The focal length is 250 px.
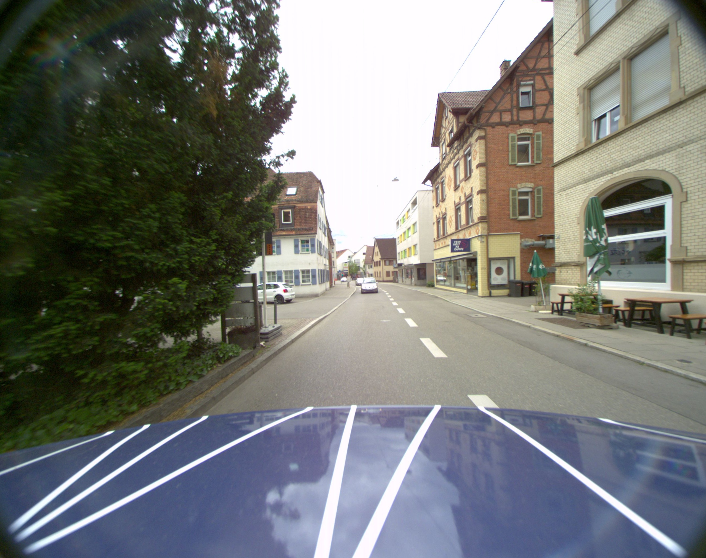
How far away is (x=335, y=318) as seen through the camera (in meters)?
10.9

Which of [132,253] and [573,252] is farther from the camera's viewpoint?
[573,252]

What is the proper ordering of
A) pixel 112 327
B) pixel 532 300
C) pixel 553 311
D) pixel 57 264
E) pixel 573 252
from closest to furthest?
pixel 57 264, pixel 112 327, pixel 573 252, pixel 553 311, pixel 532 300

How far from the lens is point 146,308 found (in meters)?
2.80

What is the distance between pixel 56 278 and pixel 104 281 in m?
0.44

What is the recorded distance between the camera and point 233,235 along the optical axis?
3582mm

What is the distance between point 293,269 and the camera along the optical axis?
849 inches

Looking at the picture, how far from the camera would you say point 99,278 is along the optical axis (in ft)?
6.83

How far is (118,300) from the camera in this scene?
2.49 metres

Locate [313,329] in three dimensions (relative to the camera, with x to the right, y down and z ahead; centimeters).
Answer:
(-136, 160, 826)

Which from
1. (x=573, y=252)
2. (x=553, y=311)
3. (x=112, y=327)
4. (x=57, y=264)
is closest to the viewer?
(x=57, y=264)

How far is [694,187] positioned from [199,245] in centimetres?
1033

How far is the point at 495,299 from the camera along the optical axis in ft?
49.9

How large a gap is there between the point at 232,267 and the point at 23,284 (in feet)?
6.32

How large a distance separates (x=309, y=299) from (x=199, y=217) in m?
17.5

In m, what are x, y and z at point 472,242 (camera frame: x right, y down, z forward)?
(7.85, -2.60, 16.52)

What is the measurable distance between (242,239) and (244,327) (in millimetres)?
2264

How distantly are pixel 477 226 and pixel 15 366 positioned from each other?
1797 cm

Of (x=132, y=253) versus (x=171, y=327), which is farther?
(x=171, y=327)

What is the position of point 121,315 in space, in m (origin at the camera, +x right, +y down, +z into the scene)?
(-2.34, 0.34, 2.49)

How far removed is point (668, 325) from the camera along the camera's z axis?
6196 millimetres

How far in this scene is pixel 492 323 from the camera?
885 centimetres
